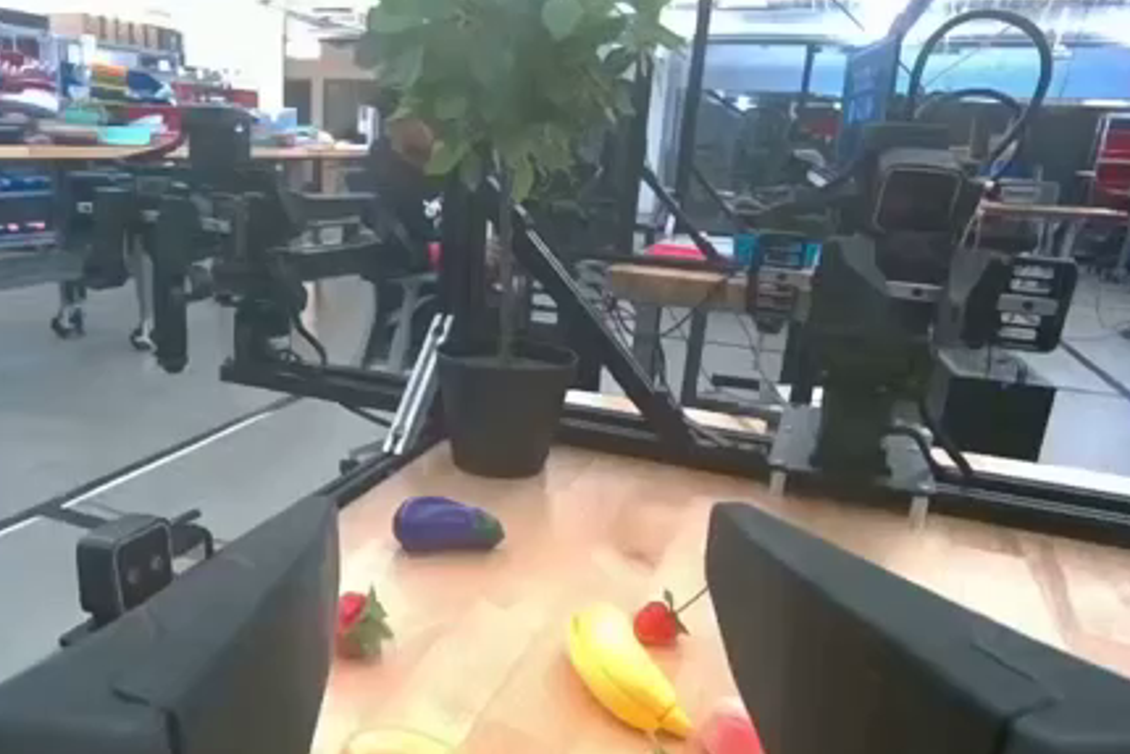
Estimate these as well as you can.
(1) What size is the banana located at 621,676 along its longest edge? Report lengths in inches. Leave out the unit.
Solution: 2.9
